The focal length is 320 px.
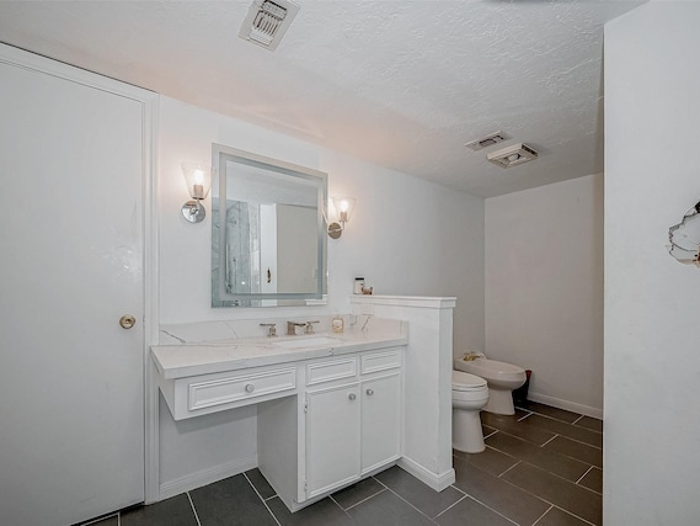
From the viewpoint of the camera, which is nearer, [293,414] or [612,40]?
[612,40]

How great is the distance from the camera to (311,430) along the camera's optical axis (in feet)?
5.60

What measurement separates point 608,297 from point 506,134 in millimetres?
1509

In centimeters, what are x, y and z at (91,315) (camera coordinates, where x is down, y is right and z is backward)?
(27, -134, -161)

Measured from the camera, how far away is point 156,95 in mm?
1811

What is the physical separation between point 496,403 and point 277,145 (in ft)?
9.89

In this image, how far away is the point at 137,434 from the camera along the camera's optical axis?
1.71 meters

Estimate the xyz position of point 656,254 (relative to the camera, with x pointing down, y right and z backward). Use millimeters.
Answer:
(-29, 1036, -1090)

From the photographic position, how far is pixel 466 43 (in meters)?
1.42

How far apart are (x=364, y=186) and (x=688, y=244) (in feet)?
6.85

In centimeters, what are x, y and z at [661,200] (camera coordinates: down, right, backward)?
(-21, 104, -108)

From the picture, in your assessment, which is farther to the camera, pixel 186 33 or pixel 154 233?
pixel 154 233

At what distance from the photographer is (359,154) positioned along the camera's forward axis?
2.65 m

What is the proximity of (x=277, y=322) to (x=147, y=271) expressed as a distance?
856 mm

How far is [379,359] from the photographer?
2023 millimetres

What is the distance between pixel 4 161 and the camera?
1.43 m

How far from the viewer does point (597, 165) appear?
284cm

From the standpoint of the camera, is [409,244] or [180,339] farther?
[409,244]

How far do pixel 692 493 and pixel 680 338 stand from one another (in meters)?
0.48

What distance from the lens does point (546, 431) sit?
2.70 m

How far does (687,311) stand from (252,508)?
2117 mm

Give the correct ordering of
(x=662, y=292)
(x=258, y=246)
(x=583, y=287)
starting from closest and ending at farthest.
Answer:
(x=662, y=292), (x=258, y=246), (x=583, y=287)

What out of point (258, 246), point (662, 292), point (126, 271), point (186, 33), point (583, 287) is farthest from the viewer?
point (583, 287)
